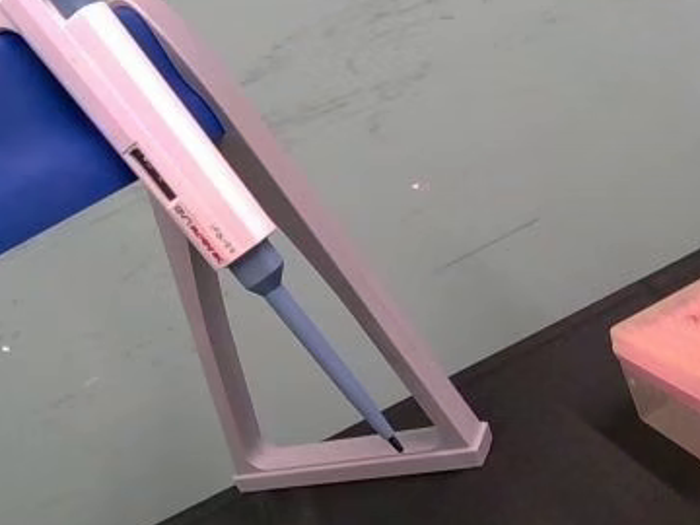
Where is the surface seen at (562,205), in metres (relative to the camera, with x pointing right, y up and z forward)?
(0.212, 0.057, 0.757)

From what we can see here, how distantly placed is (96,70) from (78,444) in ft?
1.75

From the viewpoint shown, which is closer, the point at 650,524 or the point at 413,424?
the point at 650,524

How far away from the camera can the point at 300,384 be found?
74.1 cm

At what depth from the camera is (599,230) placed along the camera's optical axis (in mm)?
775

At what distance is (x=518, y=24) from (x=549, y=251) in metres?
0.22

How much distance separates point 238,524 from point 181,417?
0.32 metres

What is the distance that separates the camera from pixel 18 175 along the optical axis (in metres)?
0.28

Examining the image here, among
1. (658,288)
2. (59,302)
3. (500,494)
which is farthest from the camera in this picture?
(59,302)

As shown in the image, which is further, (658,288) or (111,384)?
(111,384)

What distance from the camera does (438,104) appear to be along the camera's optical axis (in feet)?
2.29

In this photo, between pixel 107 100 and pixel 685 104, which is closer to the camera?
pixel 107 100

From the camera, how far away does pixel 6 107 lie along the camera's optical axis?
278 millimetres

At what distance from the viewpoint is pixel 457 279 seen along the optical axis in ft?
2.48

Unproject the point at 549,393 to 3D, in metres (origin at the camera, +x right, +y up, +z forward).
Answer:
(0.109, -0.072, 0.410)

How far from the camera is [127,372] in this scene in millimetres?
711

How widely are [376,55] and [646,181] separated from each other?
1.018 ft

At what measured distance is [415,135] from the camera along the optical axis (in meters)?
0.70

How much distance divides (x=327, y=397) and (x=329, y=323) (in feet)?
0.26

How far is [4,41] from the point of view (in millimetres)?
278

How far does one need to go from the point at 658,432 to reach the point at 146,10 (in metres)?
0.28

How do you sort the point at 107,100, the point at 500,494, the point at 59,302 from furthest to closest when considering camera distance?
the point at 59,302
the point at 500,494
the point at 107,100

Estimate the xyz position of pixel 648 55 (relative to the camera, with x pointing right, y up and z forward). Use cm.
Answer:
(28.7, 20.0, 73.2)
